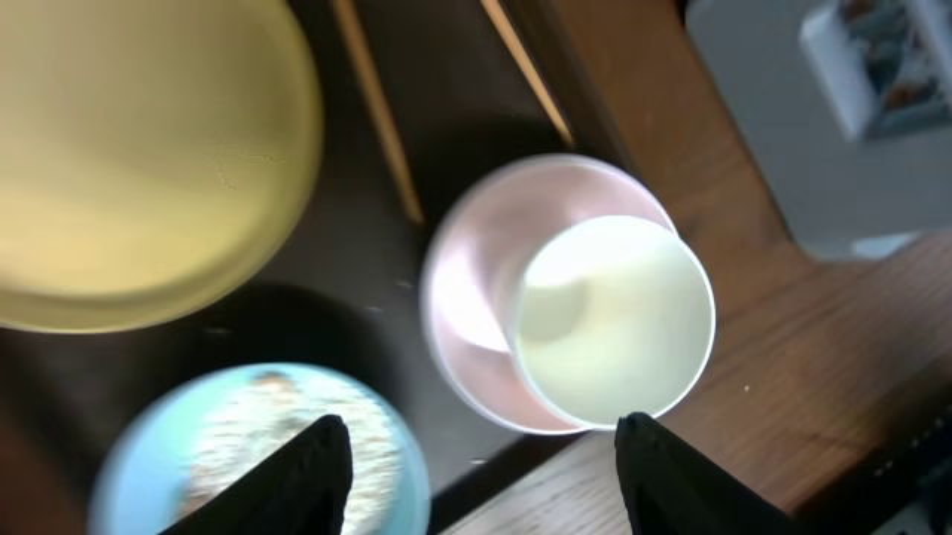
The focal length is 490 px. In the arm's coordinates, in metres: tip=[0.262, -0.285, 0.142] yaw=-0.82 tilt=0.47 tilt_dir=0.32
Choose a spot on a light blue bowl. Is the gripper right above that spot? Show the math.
Light blue bowl: at (143, 474)
Going straight down, the gripper lands at: (414, 325)
Gap right in the image ≈ -0.113 m
Gap up in the image ≈ -0.056 m
Image right, in the arm's axes = (cos(yaw), sin(yaw)) = (cos(-0.82), sin(-0.82)) = (0.682, -0.731)
Image up, in the arm's axes = (-sin(yaw), cos(yaw)) = (0.731, 0.682)
Move = gap right · image right + gap up · image up = -0.113 · (0.682, -0.731) + (-0.056) · (0.731, 0.682) = (-0.118, 0.044) m
New position = tip + move = (0.262, -0.285) + (-0.118, 0.044) = (0.144, -0.241) m
Distance to move = √((-0.118)² + 0.044²) = 0.126 m
Lined up (within 0.02 m)? 0.126 ≥ 0.02, so no
